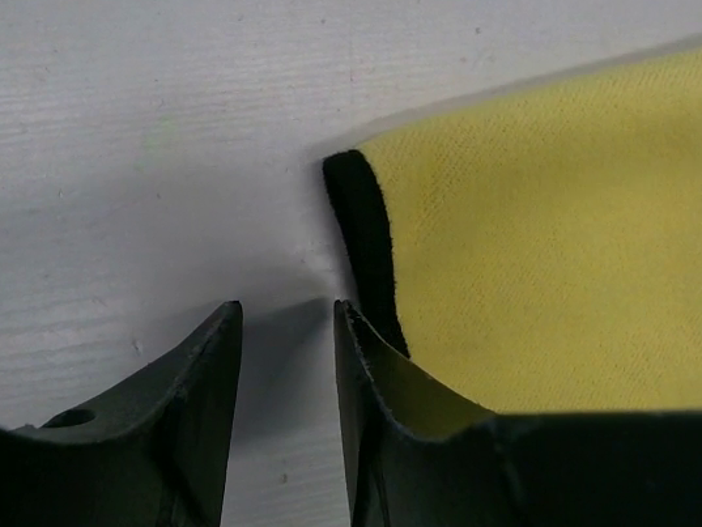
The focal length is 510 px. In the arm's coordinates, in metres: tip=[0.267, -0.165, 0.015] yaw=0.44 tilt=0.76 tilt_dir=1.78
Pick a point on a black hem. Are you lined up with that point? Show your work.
Black hem: pixel (353, 188)
Going straight down, the gripper lands at: (285, 303)
Offset right in the image ≈ 0.020 m
Offset up in the image ≈ 0.035 m
Image right, in the arm's axes = (cos(yaw), sin(yaw)) = (cos(0.44), sin(0.44)) = (0.905, 0.426)
Image up, in the arm's axes = (-sin(yaw), cos(yaw)) = (-0.426, 0.905)
Move = offset right · image right + offset up · image up = 0.020 · (0.905, 0.426) + 0.035 · (-0.426, 0.905) = (0.003, 0.040) m
Goal = tip + move = (0.267, -0.165) + (0.003, 0.040) = (0.270, -0.125) m
Distance to move = √(0.003² + 0.040²) = 0.040 m
Lined up (within 0.02 m)? 0.040 ≥ 0.02, so no
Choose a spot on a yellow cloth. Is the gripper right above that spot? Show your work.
Yellow cloth: pixel (557, 213)
Going straight down, the gripper lands at: (285, 303)
Offset right in the image ≈ 0.094 m
Offset up in the image ≈ 0.026 m
Image right, in the arm's axes = (cos(yaw), sin(yaw)) = (cos(0.44), sin(0.44)) = (0.905, 0.426)
Image up, in the arm's axes = (-sin(yaw), cos(yaw)) = (-0.426, 0.905)
Move = offset right · image right + offset up · image up = 0.094 · (0.905, 0.426) + 0.026 · (-0.426, 0.905) = (0.074, 0.064) m
Goal = tip + move = (0.267, -0.165) + (0.074, 0.064) = (0.341, -0.101) m
Distance to move = √(0.074² + 0.064²) = 0.098 m
Lined up (within 0.02 m)? 0.098 ≥ 0.02, so no
